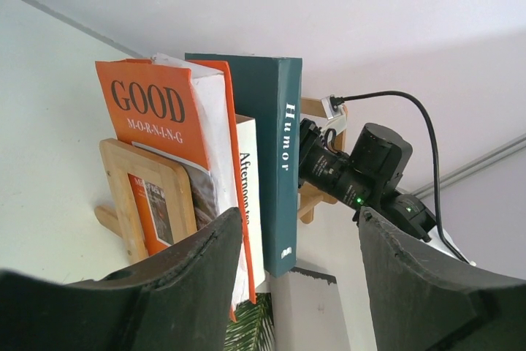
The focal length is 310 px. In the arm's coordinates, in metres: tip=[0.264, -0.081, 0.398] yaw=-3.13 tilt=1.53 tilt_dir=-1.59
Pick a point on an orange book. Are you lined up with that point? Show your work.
Orange book: pixel (166, 94)
Going straight down, the gripper lands at: (116, 336)
Offset right in the image ≈ -0.065 m (as if seen from straight overhead; perspective puts the point's pixel right of the landing spot)
Offset up in the image ≈ 0.148 m
Image right, in the arm's axes = (cos(yaw), sin(yaw)) = (cos(-3.13), sin(-3.13)) = (-1.000, -0.012)
Image up, in the arm's axes = (-sin(yaw), cos(yaw)) = (0.012, -1.000)
Move = offset right × image right + offset up × image up = -0.065 × (-1.000, -0.012) + 0.148 × (0.012, -1.000) = (0.067, -0.147) m
New position = tip + move = (0.264, -0.081) + (0.067, -0.147) = (0.331, -0.228) m
Distance to move = √(0.067² + (-0.147)²) = 0.162 m
Lined up (within 0.02 m)? 0.162 ≥ 0.02, so no
